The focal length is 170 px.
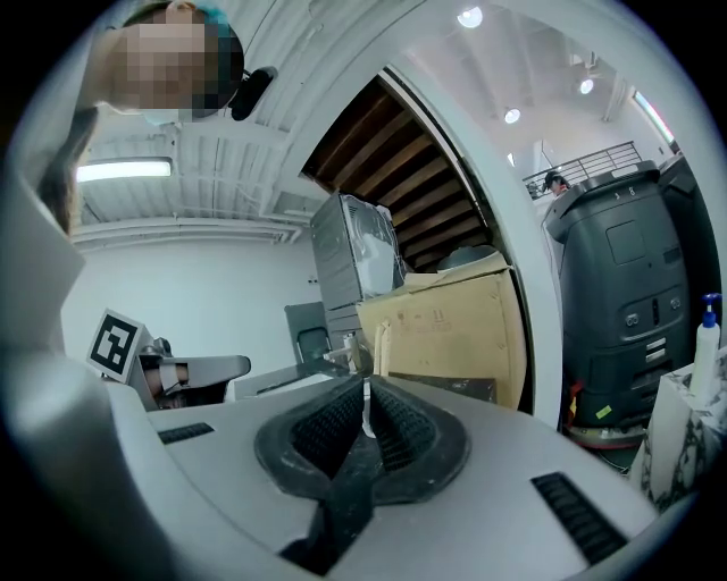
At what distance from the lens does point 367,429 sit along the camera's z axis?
28.5 centimetres

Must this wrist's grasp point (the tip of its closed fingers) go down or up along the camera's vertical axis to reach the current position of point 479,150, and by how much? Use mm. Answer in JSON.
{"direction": "up", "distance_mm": 573}

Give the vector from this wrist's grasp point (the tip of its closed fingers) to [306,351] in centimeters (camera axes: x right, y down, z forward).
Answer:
(-85.2, 83.1, 226.1)

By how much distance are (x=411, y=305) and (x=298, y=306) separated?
2330 millimetres

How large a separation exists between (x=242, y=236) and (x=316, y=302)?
1523 millimetres

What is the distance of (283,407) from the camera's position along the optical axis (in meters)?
0.063

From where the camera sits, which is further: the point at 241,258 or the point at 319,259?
the point at 241,258

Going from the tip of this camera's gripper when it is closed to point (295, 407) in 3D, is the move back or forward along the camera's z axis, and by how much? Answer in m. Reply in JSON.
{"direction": "back", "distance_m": 0.043}

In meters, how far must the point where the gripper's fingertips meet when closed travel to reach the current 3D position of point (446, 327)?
0.369

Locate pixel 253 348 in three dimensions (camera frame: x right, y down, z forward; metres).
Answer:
(-1.512, 0.791, 2.038)

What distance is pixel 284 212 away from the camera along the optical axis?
2.094 m

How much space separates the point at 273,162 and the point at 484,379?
242.4 centimetres

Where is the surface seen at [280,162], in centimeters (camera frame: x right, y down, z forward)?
(-83.2, -126.6, 135.2)

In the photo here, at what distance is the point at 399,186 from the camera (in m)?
1.719

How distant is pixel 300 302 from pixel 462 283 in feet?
8.665

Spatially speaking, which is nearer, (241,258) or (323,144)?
(323,144)

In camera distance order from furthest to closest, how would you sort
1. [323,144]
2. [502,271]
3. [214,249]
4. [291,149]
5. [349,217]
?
[214,249] → [323,144] → [291,149] → [349,217] → [502,271]

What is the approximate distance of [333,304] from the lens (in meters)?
1.286

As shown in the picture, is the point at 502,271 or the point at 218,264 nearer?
the point at 502,271

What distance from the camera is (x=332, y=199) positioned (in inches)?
46.91

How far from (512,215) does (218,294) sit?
288.3 centimetres

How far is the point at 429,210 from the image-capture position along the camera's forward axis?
1.901 meters

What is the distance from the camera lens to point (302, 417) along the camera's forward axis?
2.29 inches

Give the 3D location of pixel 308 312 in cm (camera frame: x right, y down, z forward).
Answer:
(-86.9, 33.3, 256.3)

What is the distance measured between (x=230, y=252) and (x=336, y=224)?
6.605 ft

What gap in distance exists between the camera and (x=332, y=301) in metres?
1.297

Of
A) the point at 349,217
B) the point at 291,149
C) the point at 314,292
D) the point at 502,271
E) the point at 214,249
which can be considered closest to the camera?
the point at 502,271
